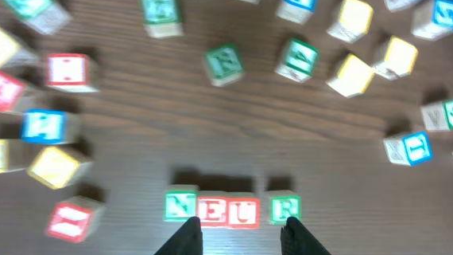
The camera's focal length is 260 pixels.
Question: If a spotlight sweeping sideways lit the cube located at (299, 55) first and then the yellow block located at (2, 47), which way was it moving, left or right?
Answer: left

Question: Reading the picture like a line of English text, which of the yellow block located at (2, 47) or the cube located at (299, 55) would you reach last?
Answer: the cube

